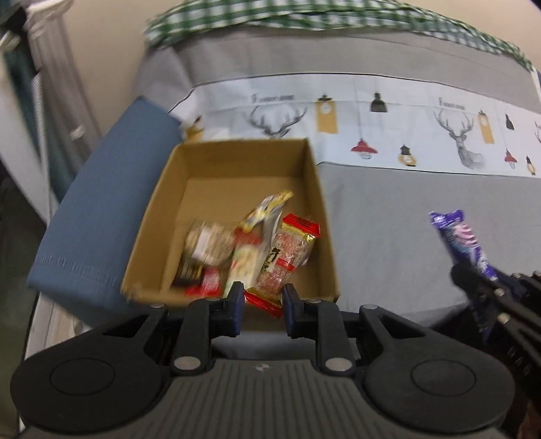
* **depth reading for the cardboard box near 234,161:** 545 mm.
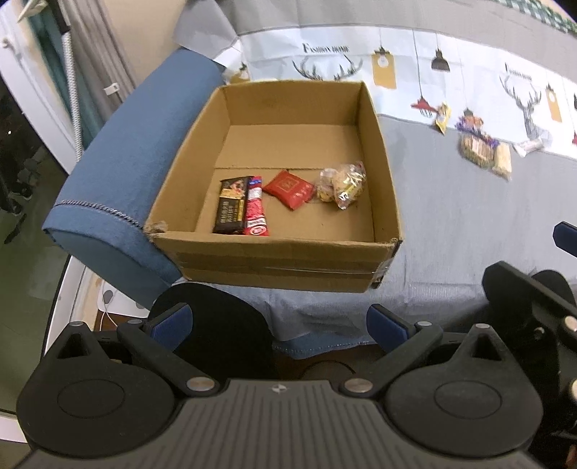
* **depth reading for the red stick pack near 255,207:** 395 mm.
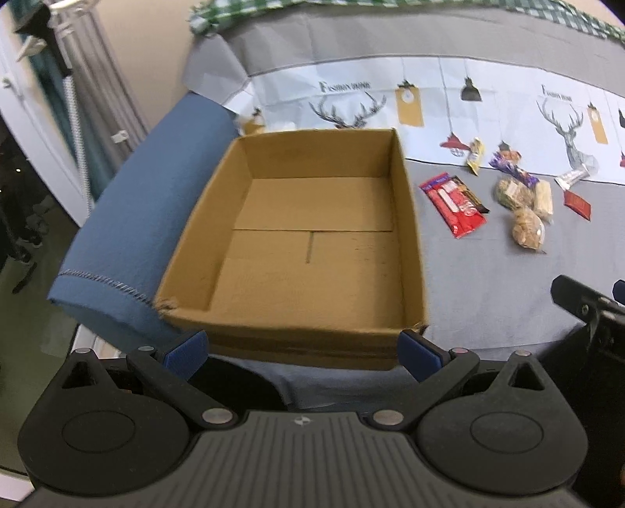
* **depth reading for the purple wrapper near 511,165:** 484 mm.
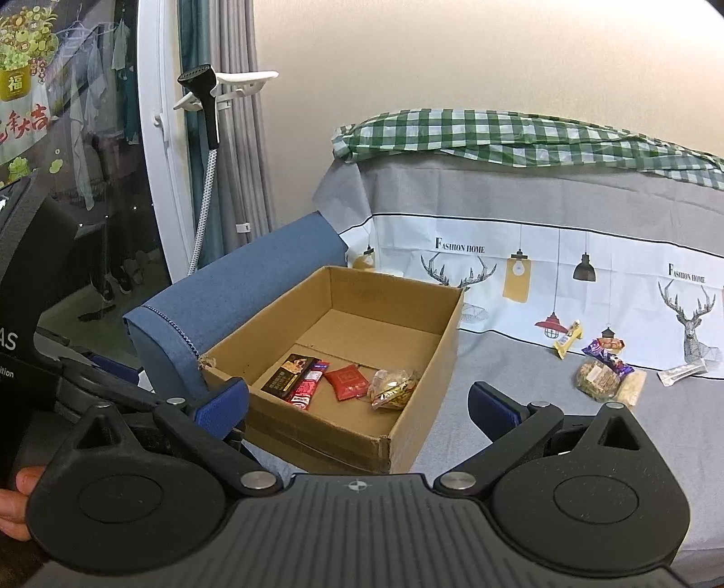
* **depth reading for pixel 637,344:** 531 mm.
